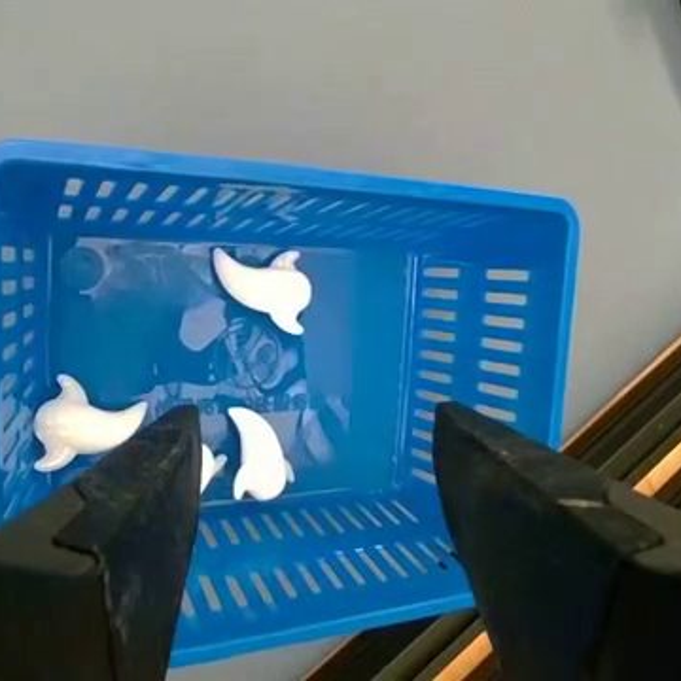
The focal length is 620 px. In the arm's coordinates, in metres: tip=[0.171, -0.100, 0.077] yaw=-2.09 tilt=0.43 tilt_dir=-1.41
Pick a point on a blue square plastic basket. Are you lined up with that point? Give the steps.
Blue square plastic basket: at (487, 324)
Where the gripper would land: (196, 372)
Offset right in the image ≈ 0.086 m
Offset up in the image ≈ 0.015 m
Image right, in the arm's axes = (cos(yaw), sin(yaw)) = (cos(-2.09), sin(-2.09)) = (-0.496, -0.868)
Image up, in the arm's axes = (-sin(yaw), cos(yaw)) = (0.868, -0.496)
Move = offset right × image right + offset up × image up = 0.086 × (-0.496, -0.868) + 0.015 × (0.868, -0.496) = (-0.030, -0.082) m
Goal = tip + move = (0.171, -0.100) + (-0.030, -0.082) = (0.141, -0.182) m
Distance to move = √((-0.030)² + (-0.082)²) = 0.087 m
Lined up (within 0.02 m)? 0.087 ≥ 0.02, so no
